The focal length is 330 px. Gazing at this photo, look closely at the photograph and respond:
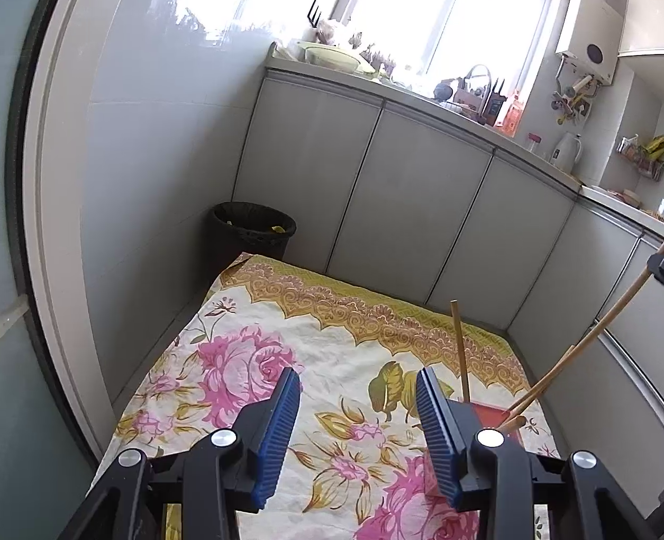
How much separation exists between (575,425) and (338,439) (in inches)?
33.04

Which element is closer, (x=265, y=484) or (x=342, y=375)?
(x=265, y=484)

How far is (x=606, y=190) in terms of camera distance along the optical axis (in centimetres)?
113.0

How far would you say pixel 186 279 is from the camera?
89.3 centimetres

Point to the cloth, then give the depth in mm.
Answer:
(255, 357), 414 mm

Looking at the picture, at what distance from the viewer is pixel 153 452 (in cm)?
24.8

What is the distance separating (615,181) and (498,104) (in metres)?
0.711

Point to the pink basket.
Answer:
(488, 413)

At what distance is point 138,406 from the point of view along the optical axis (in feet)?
0.973

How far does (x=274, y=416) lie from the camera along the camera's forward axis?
8.8cm

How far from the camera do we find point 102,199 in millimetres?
423

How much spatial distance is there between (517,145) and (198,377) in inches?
44.06

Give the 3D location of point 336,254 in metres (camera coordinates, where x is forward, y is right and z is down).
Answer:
(1.163, 0.015, -0.054)

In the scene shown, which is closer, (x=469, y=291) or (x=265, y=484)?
(x=265, y=484)

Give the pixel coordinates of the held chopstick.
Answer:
(599, 331)

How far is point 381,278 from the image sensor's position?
1191 millimetres

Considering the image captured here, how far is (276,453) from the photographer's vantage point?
0.081 m

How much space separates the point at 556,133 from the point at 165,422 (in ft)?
6.298

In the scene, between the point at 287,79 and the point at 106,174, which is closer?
the point at 106,174

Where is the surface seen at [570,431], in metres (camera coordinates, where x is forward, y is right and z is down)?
(0.699, 0.713, 0.479)

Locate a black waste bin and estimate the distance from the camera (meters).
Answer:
(252, 233), 0.827 meters
